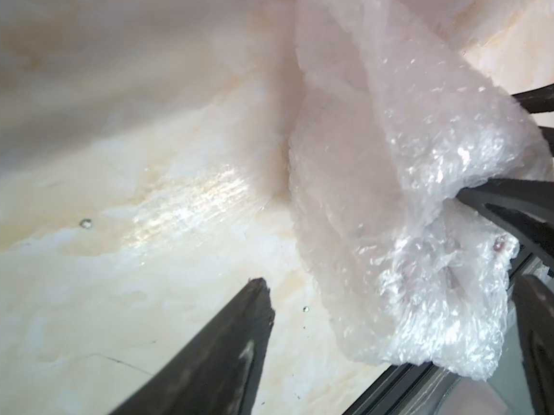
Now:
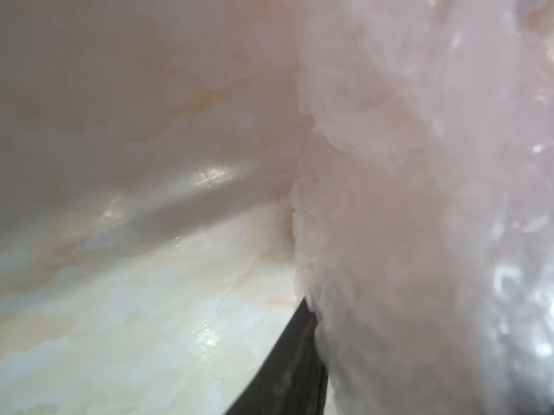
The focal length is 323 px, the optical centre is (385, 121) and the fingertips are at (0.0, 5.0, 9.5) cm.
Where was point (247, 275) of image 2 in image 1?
[264, 210]
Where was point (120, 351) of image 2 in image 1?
[185, 257]
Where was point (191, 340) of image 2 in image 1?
[229, 257]
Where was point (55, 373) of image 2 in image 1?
[147, 266]
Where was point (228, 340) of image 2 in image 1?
[254, 260]
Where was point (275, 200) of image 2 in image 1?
[280, 152]
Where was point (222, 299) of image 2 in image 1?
[248, 227]
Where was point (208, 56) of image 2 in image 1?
[234, 54]
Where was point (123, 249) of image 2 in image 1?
[186, 181]
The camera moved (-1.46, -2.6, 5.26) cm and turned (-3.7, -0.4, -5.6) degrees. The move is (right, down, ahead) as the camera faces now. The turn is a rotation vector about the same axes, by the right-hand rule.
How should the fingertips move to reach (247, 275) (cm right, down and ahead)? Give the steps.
Same point in image 1: (264, 210)
Lens distortion: small
Corrected for the turn = (264, 210) rotated by (3.7, 0.4, 5.6) degrees = (261, 176)
Disparity in y = 176 - 275 = -99 px
Pixels from centre = 176 - 121 = 55 px
Depth = (focal length * move down - pixels from centre * move ahead) / disparity = (323 * (-2.6) - 55 * 5.26) / (-99) = (-839.8 - 289.3) / (-99) = -1129.1 / (-99) = 11.4 cm
Right of the camera: about -4.9 cm
Down from the camera: about 5.1 cm
From the fingertips = (right, down, depth) - fingertips = (-4.9, 5.1, 11.4) - (0.0, 5.0, 9.5) = (-4.9, 0.1, 1.9) cm
Between the fingers? no
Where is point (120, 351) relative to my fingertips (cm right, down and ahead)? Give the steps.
Same point in image 1: (185, 257)
Lens distortion: small
Corrected for the turn = (185, 257) rotated by (3.7, 0.4, 5.6) degrees = (182, 213)
Disparity in y = 213 - 351 = -138 px
Pixels from centre = 213 - 121 = 92 px
Depth = (focal length * move down - pixels from centre * move ahead) / disparity = (323 * (-2.6) - 92 * 5.26) / (-138) = (-839.8 - 483.92) / (-138) = -1323.72 / (-138) = 9.6 cm
Right of the camera: about -7.9 cm
Down from the camera: about 6.4 cm
From the fingertips = (right, down, depth) - fingertips = (-7.9, 6.4, 9.6) - (0.0, 5.0, 9.5) = (-7.9, 1.4, 0.1) cm
Between the fingers? no
